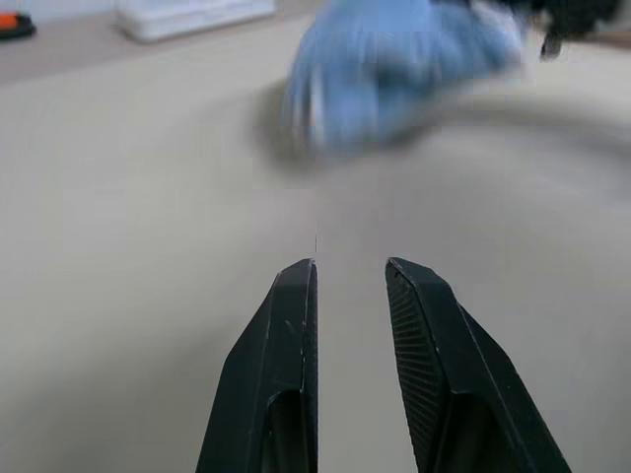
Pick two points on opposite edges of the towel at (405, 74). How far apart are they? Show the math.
Real size: about 13.1 cm
Endpoints: (289, 74), (488, 74)
Apparent size = 488 - 289 = 199 px
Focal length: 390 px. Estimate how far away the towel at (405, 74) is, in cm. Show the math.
Depth = focal length * real size / apparent size = 390 * 13.1 / 199 = 25.7 cm
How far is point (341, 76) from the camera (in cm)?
24.1
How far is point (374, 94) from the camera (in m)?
0.250
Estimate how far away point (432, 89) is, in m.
0.255
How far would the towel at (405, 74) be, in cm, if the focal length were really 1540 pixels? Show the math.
Depth = focal length * real size / apparent size = 1540 * 13.1 / 199 = 101.4 cm
